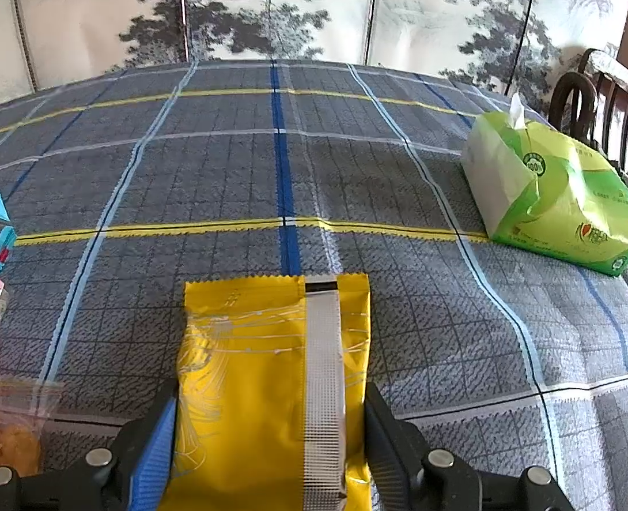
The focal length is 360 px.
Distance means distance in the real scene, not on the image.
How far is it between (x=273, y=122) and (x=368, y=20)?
0.796 m

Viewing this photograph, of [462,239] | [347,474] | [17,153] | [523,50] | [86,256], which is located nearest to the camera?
[347,474]

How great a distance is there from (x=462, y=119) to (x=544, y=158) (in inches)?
8.02

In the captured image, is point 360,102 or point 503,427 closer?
point 503,427

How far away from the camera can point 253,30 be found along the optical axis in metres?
0.777

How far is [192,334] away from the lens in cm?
11.8

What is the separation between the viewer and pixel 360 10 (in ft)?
2.618

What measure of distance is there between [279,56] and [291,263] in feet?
2.880

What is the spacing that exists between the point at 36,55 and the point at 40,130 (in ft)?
2.527

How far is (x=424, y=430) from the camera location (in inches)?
4.46

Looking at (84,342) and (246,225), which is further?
(246,225)

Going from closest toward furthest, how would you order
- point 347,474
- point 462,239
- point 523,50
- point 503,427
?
point 347,474 → point 503,427 → point 462,239 → point 523,50

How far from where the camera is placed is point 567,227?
0.577 ft

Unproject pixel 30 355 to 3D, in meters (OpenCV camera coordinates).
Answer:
(-0.123, 0.041, 0.114)

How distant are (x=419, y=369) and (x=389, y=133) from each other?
0.217 m

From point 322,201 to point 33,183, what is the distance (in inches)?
8.52

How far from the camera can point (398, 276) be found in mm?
169

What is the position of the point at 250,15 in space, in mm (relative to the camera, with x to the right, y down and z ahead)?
(-136, -617, 745)

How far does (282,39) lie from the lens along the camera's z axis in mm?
817

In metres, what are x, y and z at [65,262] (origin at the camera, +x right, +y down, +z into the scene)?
(-0.129, 0.000, 0.154)

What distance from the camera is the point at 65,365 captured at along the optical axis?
114 millimetres

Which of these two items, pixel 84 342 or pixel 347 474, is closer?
pixel 347 474

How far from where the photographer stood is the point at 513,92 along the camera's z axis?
96.8cm
